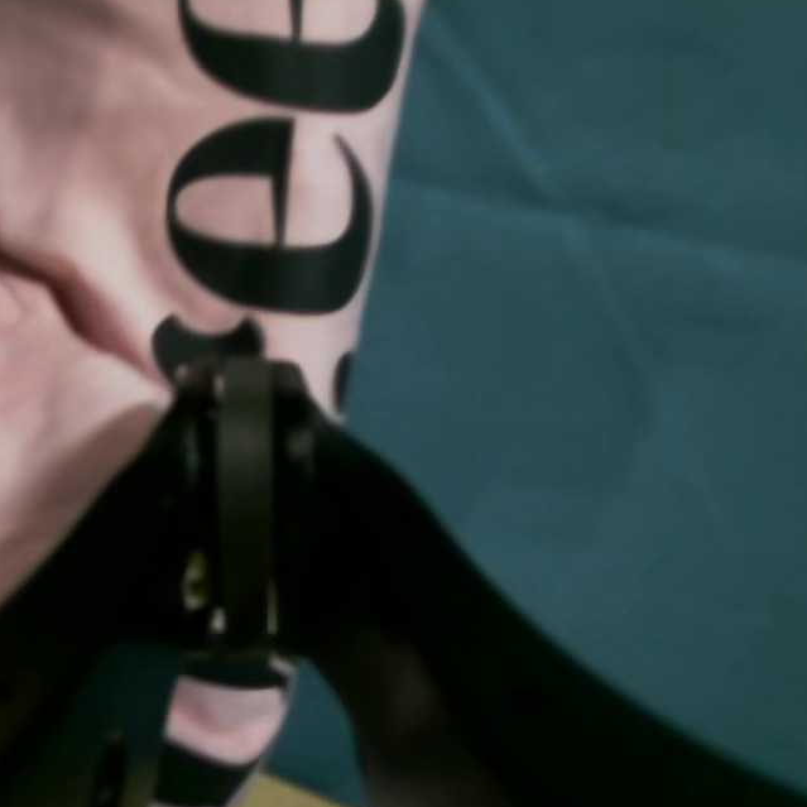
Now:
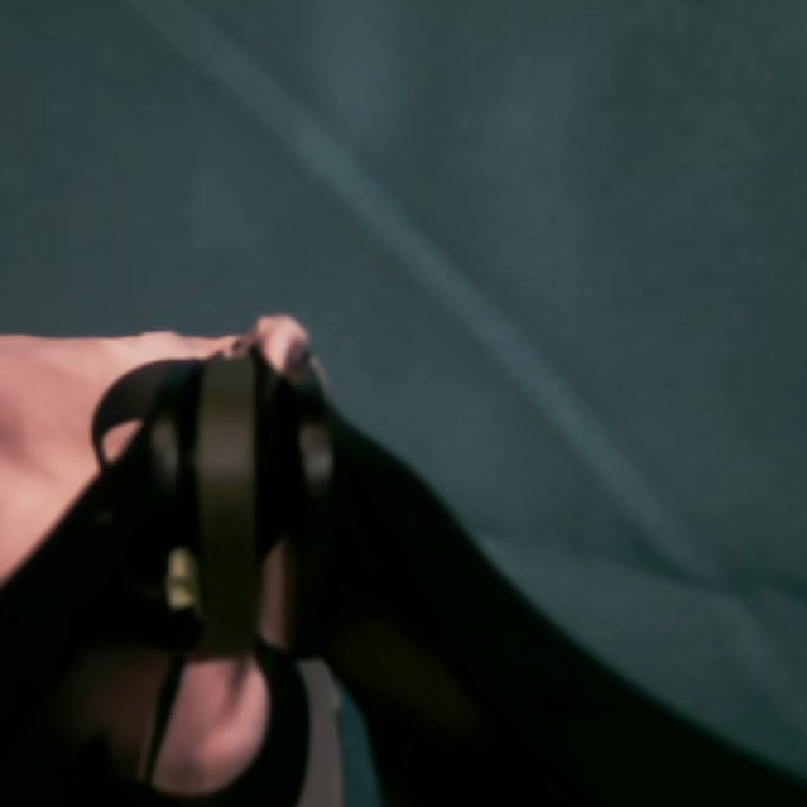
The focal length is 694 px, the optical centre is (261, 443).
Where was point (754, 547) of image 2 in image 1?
[588, 210]
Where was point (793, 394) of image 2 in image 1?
[621, 122]
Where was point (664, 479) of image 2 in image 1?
[543, 169]
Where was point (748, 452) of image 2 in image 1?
[592, 155]
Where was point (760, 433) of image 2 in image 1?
[600, 144]
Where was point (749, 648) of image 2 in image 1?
[577, 269]
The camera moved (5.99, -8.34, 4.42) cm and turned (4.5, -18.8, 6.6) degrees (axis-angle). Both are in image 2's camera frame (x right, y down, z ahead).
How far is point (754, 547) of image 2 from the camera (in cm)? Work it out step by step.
Match in image 1: (588, 210)
Lens distortion: small
Without the rotation = (588, 210) rotated by (-4.5, 18.8, -6.6) degrees = (878, 163)
Parallax in y = 163 - 547 = -384 px
Pixels from centre = 163 - 443 = -280 px
Depth = (focal length * move down - pixels from centre * move ahead) / parallax = (694 * (-8.34) - (-280) * 4.42) / (-384) = (-5787.96 - (-1237.6)) / (-384) = -4550.36 / (-384) = 11.8 cm
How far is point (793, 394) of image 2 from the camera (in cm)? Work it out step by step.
Match in image 1: (621, 122)
Lens distortion: small
Without the rotation = (621, 122) rotated by (-4.5, 18.8, -6.6) degrees = (907, 51)
Parallax in y = 51 - 394 = -343 px
Pixels from centre = 51 - 443 = -392 px
Depth = (focal length * move down - pixels from centre * move ahead) / parallax = (694 * (-8.34) - (-392) * 4.42) / (-343) = (-5787.96 - (-1732.64)) / (-343) = -4055.32 / (-343) = 11.8 cm
